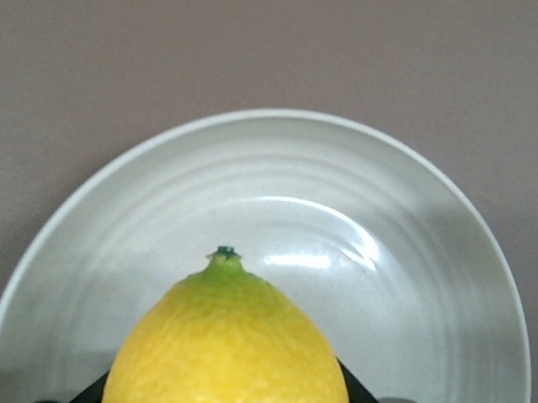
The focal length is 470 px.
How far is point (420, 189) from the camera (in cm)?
18.4
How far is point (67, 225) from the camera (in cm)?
14.8
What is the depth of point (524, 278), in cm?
21.9
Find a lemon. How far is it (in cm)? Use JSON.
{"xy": [225, 388], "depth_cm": 9.6}
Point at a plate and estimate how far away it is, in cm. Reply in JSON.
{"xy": [336, 212], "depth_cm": 18.8}
